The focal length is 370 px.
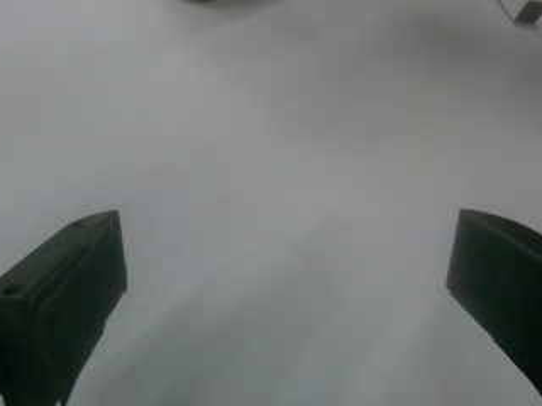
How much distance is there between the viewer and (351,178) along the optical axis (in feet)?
0.600

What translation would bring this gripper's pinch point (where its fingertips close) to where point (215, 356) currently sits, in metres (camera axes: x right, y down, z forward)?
(-0.022, 0.044, 0.009)

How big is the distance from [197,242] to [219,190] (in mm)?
29

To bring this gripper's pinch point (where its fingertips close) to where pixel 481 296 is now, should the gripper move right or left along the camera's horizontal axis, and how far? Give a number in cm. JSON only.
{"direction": "right", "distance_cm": 4.4}

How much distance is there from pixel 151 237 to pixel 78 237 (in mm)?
72

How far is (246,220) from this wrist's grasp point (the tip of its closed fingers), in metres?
0.046

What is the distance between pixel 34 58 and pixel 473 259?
0.767ft

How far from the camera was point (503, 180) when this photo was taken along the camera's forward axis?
0.657ft

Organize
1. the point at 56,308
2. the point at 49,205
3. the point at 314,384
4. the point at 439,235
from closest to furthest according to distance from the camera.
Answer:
1. the point at 56,308
2. the point at 314,384
3. the point at 49,205
4. the point at 439,235

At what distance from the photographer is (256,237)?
0.504 feet

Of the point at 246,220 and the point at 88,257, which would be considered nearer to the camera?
the point at 88,257

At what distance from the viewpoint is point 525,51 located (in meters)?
0.296

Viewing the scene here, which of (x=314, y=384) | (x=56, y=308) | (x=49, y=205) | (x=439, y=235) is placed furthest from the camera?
(x=439, y=235)

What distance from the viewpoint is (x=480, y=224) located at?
0.085 meters

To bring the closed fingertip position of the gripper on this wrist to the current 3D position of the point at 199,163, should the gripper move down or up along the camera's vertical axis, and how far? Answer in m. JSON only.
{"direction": "up", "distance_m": 0.026}

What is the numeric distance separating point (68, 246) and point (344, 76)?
0.206 metres

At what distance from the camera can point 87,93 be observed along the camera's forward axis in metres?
0.190

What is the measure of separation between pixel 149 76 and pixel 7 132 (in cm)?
7.9

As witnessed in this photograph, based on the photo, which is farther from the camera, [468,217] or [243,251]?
[243,251]

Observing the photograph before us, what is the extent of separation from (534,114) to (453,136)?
0.072m

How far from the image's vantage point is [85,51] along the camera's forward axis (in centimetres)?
21.1

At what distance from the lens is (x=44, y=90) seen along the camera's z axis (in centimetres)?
18.6

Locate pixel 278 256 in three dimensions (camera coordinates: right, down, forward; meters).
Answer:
(0.003, 0.022, 0.150)

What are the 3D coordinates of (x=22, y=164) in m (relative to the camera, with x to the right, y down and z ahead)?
(-0.110, -0.017, 0.156)

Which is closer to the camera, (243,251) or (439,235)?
(243,251)

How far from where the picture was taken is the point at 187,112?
0.633ft

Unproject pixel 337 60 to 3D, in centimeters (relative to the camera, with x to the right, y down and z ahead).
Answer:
(4.4, -9.5, 24.7)
